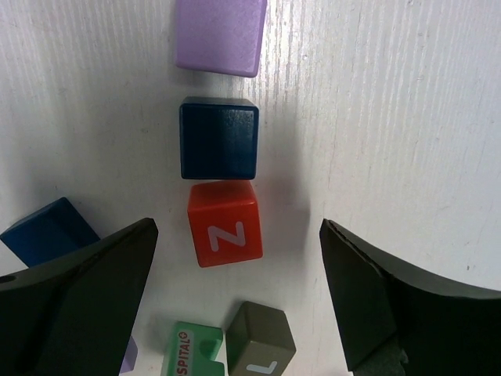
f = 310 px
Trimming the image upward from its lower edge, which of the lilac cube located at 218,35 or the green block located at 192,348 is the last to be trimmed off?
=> the lilac cube
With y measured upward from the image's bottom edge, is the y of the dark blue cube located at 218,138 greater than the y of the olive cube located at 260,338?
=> yes
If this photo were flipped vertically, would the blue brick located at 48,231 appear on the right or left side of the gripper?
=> left
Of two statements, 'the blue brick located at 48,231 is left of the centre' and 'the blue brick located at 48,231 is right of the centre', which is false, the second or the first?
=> the second
